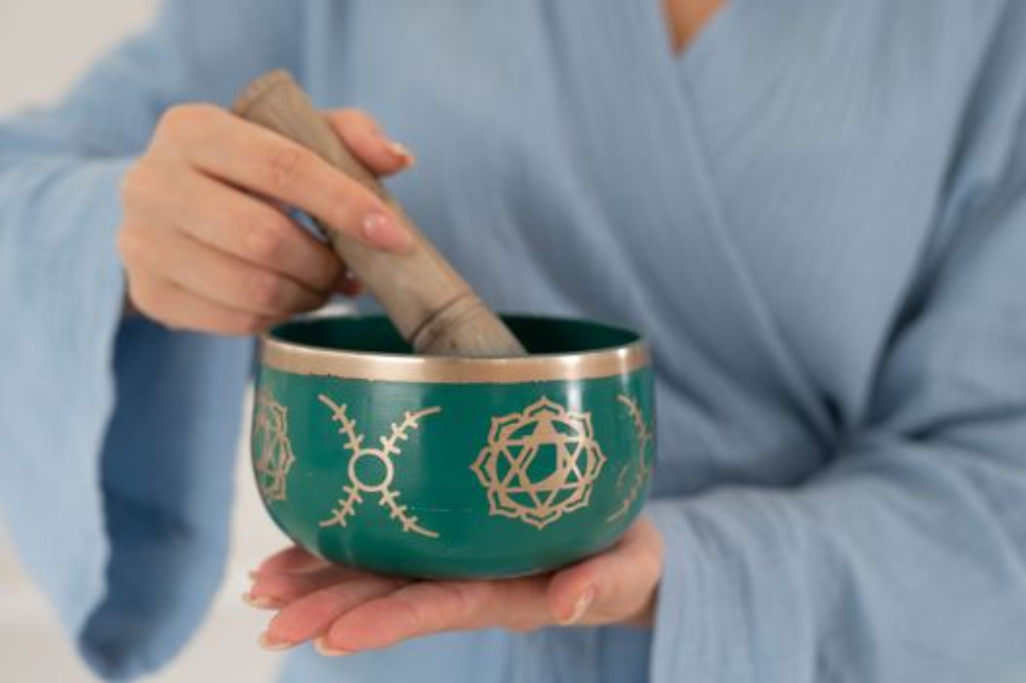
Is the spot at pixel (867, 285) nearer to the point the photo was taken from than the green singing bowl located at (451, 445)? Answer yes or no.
no

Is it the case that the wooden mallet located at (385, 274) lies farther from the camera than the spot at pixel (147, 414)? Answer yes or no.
no

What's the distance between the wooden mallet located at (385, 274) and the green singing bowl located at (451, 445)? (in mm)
90 mm

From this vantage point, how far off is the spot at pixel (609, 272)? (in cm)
74.5 cm

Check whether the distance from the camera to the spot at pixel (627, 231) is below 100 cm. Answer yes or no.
yes

